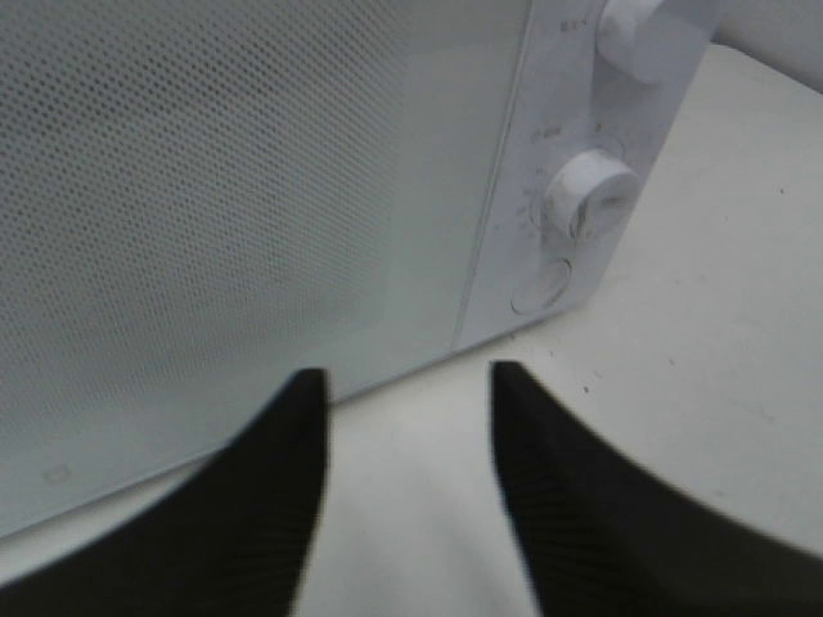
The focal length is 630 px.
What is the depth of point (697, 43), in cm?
22.4
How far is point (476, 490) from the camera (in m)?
0.273
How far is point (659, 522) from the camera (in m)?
0.069
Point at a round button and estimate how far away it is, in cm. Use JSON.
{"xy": [593, 193], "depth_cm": 23.5}
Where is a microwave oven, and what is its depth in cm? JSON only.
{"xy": [255, 189], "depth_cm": 17.7}
